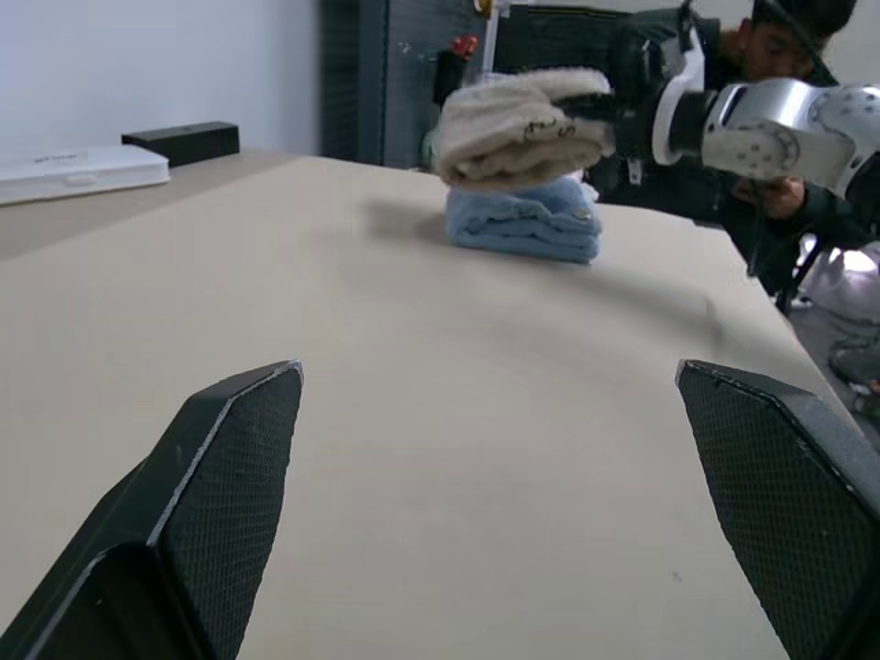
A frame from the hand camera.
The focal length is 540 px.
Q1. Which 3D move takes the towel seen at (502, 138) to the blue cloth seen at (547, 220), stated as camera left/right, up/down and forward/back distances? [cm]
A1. right by 4.9, down by 6.0, forward by 5.4

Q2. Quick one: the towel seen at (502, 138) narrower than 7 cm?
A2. No.

